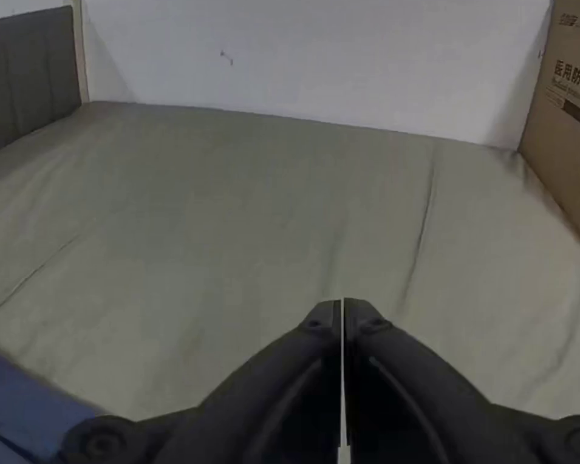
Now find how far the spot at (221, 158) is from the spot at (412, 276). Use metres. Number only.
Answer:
0.478
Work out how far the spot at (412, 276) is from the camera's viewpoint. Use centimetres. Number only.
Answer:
47.3
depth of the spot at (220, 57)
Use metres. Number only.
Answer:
0.926
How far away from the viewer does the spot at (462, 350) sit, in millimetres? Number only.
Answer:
371
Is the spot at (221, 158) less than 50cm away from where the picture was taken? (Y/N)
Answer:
N.
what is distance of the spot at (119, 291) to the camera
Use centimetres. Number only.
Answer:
43.0
